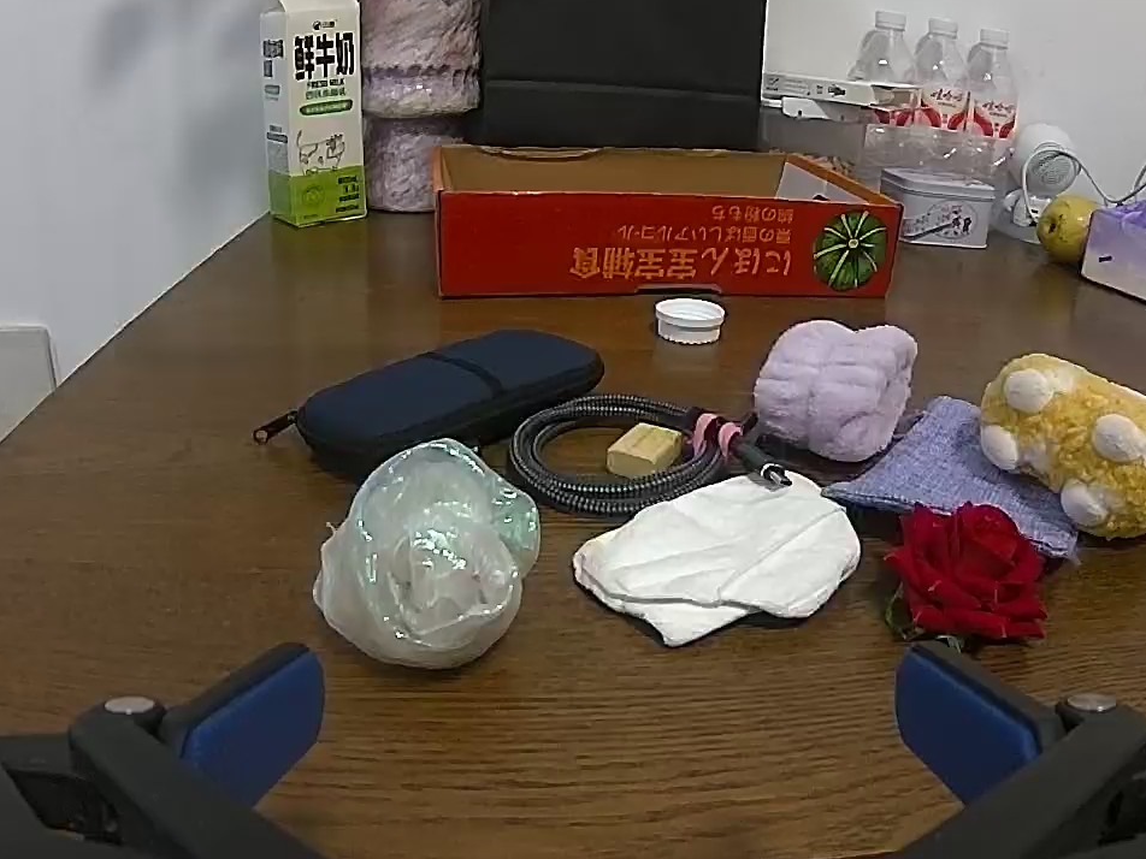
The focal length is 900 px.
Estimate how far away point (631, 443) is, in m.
0.377
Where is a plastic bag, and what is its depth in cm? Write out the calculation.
Location: (424, 569)
Endpoints: (369, 655), (491, 470)
Span in pixels = sqrt((491 - 369)^2 + (655 - 470)^2) = 222 px
Actual span ≈ 6.3 cm
Distance = focal length * actual span / span in pixels = 900 * 6.3 / 222 = 25.5 cm
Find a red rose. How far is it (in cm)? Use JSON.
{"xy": [966, 563], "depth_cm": 27.8}
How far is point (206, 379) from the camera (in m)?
0.452
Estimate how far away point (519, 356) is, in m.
0.415
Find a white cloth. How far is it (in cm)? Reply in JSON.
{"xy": [706, 558], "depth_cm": 30.3}
